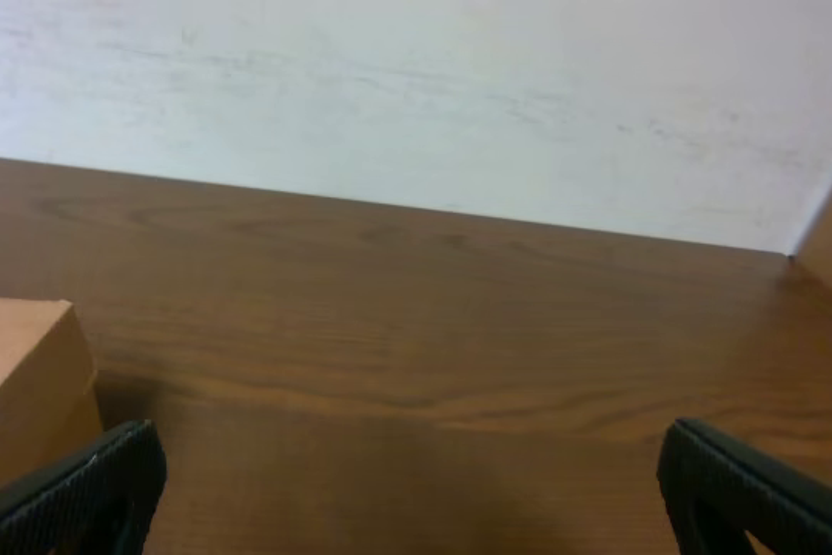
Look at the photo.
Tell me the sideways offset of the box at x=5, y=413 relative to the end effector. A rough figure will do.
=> left by 15 cm
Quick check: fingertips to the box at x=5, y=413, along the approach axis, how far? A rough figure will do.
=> 7 cm
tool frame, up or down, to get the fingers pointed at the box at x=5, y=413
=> down
